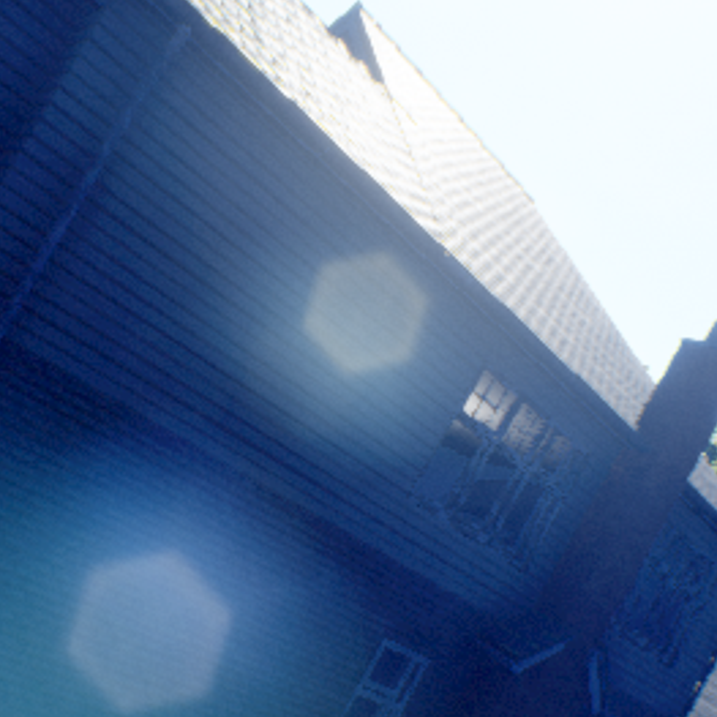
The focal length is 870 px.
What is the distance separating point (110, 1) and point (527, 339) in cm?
626

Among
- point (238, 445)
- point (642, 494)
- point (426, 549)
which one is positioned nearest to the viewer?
point (238, 445)

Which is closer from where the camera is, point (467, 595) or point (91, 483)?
point (91, 483)

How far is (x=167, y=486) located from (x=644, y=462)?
756 cm

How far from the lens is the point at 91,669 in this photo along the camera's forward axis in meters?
8.88

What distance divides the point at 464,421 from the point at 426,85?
745 cm

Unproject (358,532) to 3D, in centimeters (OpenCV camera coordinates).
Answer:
(-2, 222, 1084)

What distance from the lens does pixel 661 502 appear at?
44.5 ft

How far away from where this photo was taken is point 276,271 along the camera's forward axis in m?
9.46

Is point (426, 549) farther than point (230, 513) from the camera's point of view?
Yes

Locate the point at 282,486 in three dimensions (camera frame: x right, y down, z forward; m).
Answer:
(-0.91, 1.51, 10.00)

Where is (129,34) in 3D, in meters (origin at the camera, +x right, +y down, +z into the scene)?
(-2.11, -2.91, 8.10)

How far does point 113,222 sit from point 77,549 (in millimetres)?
3297

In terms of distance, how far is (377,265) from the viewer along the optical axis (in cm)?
1027

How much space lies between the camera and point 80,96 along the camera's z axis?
791 cm

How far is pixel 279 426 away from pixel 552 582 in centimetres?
574

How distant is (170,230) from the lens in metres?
8.64

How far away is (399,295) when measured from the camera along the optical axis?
34.6 feet

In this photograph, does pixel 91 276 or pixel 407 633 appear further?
pixel 407 633

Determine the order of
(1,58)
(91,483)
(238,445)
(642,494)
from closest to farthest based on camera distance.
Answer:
(1,58) < (91,483) < (238,445) < (642,494)

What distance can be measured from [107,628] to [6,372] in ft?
9.94

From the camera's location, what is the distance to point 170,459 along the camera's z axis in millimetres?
9053

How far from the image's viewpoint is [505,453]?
1225 cm
